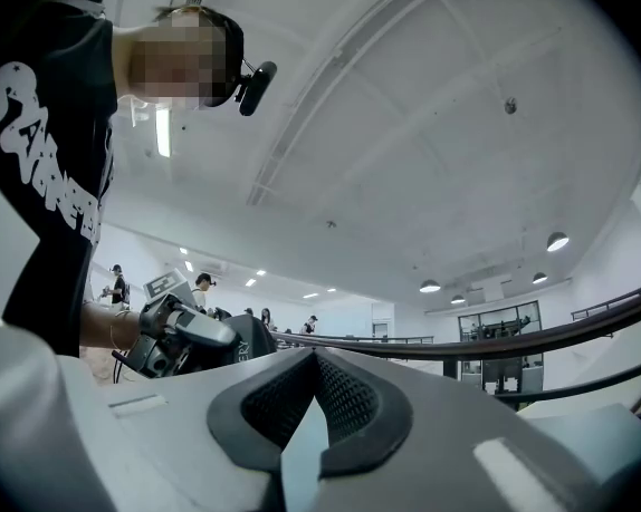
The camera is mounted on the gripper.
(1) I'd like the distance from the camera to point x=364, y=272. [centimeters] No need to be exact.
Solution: It's about 478 cm away.
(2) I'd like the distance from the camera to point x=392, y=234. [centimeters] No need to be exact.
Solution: It's about 432 cm away.
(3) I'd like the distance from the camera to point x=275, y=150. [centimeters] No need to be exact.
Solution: It's about 231 cm away.
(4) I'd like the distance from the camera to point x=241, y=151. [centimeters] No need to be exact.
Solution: It's about 240 cm away.
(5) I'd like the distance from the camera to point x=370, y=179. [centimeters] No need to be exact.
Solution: It's about 292 cm away.
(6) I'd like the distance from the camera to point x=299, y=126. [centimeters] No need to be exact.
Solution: It's about 200 cm away.
